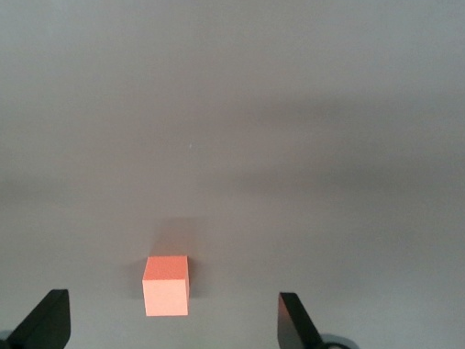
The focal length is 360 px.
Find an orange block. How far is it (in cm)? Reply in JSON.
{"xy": [166, 282], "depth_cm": 49.0}
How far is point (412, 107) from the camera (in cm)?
46.0
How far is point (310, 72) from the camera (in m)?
0.44
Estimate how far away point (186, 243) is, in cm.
53.2
